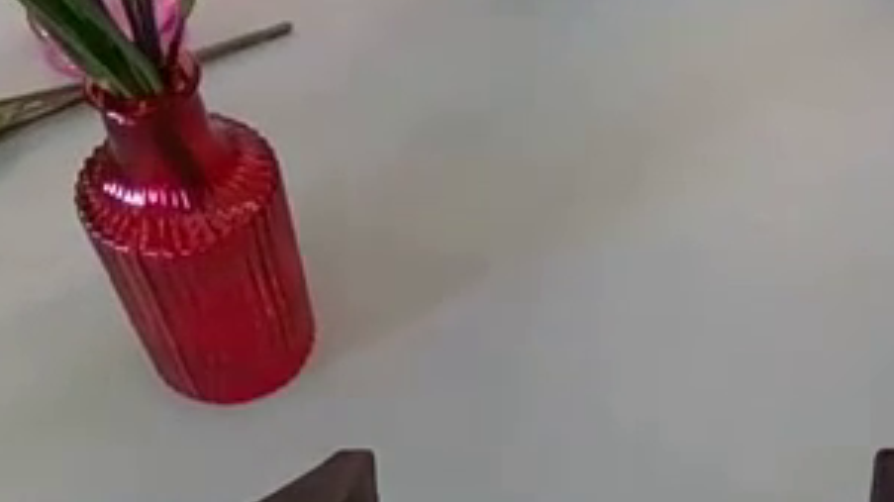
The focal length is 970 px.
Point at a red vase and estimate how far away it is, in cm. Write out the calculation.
Pixel: (185, 212)
Edges: (104, 265), (285, 210)
Size in the image = √((285 - 104)² + (265 - 210)²) = 189 px
True size ≈ 5.5 cm
Depth = focal length × true size / size in the image = 970 × 5.5 / 189 = 28.2 cm
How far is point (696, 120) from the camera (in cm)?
43.2
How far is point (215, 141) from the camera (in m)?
0.279
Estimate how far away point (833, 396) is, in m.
0.354
